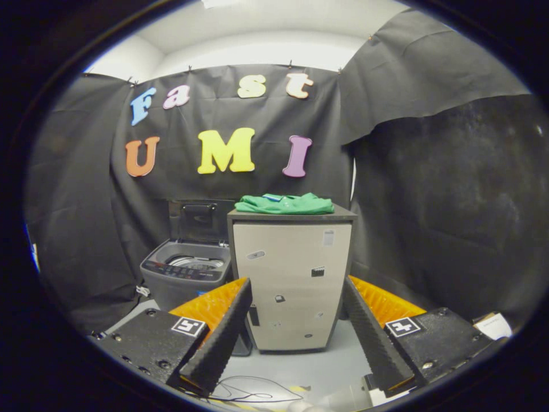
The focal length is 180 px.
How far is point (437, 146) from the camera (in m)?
0.485
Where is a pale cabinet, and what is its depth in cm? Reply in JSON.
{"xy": [291, 280], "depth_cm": 56.5}
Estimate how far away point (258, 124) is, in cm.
101.9
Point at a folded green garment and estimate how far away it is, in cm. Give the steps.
Location: (285, 203)
Edge pixels: (235, 203), (333, 203)
Size in the image = 333 - 235 = 98 px
Real size ≈ 31.8 cm
Depth = focal length × real size / size in the image = 180 × 31.8 / 98 = 58.4 cm
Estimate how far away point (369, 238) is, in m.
0.989
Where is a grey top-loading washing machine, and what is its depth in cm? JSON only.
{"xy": [185, 273], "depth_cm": 51.1}
